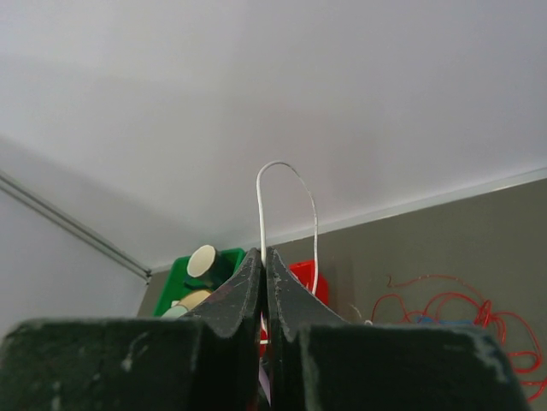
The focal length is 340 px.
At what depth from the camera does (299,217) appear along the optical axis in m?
0.826

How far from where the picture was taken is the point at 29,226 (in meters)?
0.865

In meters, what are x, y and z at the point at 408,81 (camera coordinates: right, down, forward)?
(0.217, -0.203, 0.533)

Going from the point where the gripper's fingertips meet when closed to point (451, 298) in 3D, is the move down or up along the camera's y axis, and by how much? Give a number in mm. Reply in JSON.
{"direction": "down", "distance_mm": 131}

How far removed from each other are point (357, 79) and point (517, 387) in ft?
1.870

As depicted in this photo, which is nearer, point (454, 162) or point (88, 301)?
point (454, 162)

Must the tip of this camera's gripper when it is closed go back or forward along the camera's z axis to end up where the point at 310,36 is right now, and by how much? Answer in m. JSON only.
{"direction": "forward", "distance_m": 0.352}

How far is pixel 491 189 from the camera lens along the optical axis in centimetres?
64.5

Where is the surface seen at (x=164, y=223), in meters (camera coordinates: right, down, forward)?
(-0.298, 0.040, 0.915)

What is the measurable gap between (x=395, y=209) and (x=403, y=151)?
0.150 m

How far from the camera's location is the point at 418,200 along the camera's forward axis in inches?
28.18

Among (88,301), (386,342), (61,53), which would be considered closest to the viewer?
(386,342)

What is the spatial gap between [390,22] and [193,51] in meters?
0.305

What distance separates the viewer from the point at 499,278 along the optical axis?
21.24 inches

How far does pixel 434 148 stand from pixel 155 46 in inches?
20.62

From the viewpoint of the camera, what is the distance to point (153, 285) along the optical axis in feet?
3.421

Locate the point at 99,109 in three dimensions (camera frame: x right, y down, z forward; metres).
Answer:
(-0.341, -0.195, 0.652)

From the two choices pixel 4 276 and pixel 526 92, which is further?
pixel 4 276

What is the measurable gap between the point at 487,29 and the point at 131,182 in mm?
752

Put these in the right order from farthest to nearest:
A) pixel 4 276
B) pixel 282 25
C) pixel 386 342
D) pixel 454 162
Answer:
pixel 4 276 > pixel 454 162 > pixel 282 25 > pixel 386 342

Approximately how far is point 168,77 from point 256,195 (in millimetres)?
319

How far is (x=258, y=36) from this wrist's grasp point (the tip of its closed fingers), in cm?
46.0

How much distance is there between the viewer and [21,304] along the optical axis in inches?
31.97

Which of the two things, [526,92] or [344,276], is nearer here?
[526,92]

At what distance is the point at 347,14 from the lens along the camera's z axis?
18.55 inches

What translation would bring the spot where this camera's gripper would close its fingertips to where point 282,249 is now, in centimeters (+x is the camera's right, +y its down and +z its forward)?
(2.6, 8.2, 68.8)

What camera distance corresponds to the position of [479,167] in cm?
64.3
